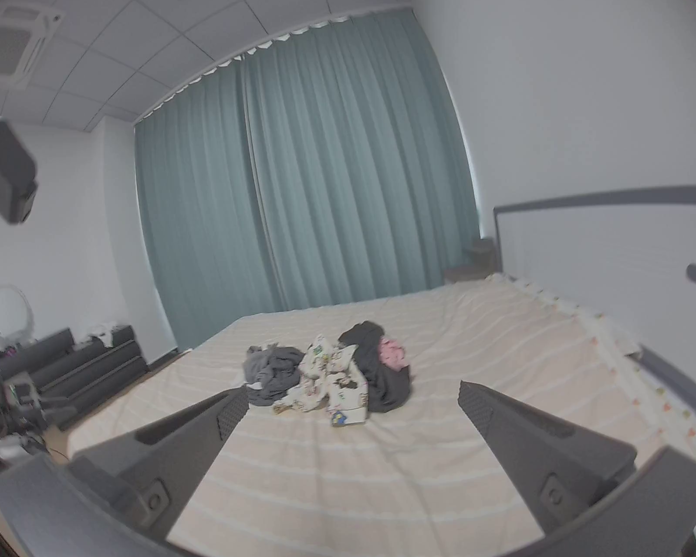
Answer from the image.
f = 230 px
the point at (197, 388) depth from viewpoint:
76 cm
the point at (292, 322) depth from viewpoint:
138 cm
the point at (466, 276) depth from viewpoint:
143 cm
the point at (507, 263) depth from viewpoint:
119 cm
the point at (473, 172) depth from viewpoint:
147 cm
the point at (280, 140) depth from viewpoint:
162 cm
